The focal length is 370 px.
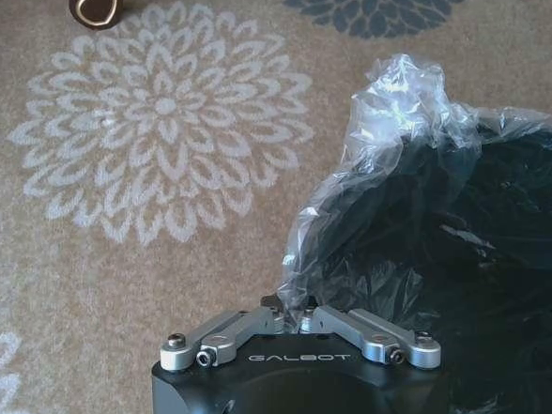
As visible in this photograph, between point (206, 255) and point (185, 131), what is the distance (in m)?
0.19

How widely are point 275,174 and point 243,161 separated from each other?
50 mm

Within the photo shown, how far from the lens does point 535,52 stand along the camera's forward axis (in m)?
0.63

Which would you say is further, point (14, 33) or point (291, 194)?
point (14, 33)

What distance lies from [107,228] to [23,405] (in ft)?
0.71

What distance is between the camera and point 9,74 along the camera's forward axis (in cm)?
58.1

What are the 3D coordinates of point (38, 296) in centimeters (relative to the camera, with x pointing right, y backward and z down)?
(-29.3, -44.3, 11.0)

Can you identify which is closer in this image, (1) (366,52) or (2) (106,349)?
(2) (106,349)

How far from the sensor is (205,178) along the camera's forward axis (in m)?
0.52

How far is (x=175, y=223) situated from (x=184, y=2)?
1.382ft

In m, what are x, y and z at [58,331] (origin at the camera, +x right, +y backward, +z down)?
(-0.258, -0.427, 0.149)

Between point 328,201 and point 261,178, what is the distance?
0.35m

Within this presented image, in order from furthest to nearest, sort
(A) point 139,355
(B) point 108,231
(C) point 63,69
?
1. (C) point 63,69
2. (B) point 108,231
3. (A) point 139,355

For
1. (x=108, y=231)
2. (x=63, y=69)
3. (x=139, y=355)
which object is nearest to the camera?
(x=139, y=355)

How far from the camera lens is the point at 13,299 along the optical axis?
17.34 inches

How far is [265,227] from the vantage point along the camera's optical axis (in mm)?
490

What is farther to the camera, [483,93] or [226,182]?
[483,93]

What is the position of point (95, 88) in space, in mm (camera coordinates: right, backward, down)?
(-283, -575, -185)

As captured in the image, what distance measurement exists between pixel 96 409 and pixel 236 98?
0.45m

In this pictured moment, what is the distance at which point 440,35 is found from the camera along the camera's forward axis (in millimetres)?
642

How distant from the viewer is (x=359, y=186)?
0.18 meters

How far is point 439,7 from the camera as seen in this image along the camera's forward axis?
2.196 feet

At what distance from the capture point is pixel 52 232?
0.48 m
